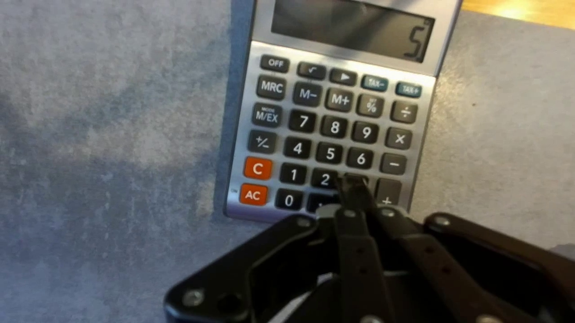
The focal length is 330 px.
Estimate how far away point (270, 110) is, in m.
0.170
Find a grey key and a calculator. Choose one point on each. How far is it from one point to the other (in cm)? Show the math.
Grey key: pixel (262, 138), depth ≈ 17.2 cm
Calculator: pixel (346, 55), depth ≈ 17.0 cm
Difference in the image plane ≈ 6.1 cm
Depth difference = 17.2 - 17.0 = 0.2 cm
Total distance = √(difference in the image plane² + depth difference²) = √(6.1² + 0.2²) = 6.1 cm
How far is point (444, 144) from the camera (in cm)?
19.8
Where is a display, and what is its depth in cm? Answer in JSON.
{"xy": [354, 25], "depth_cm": 16.7}
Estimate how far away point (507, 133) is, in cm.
20.2
